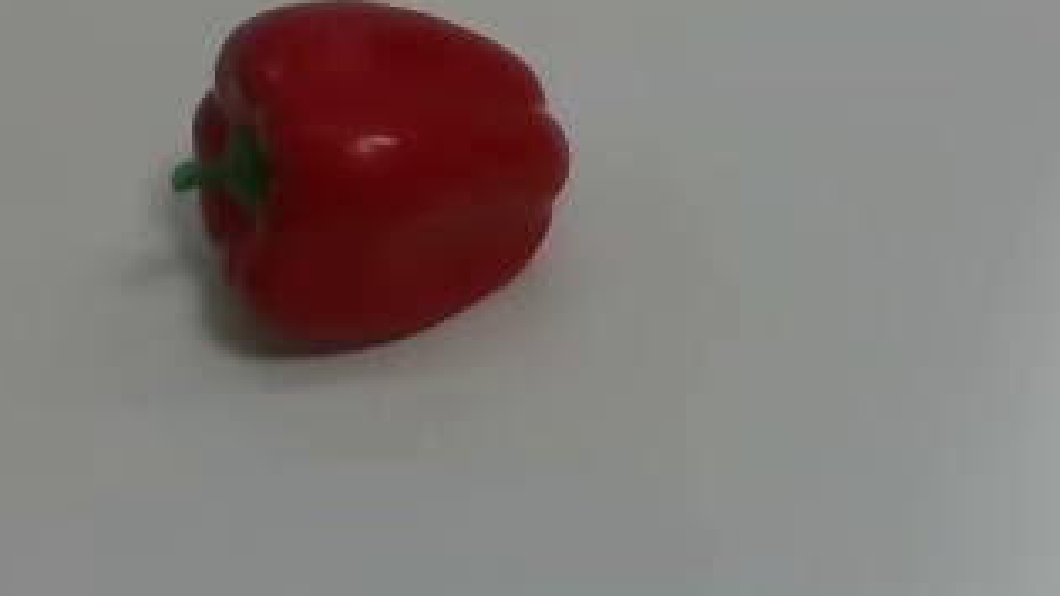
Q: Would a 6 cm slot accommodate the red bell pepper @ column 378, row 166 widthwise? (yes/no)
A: No
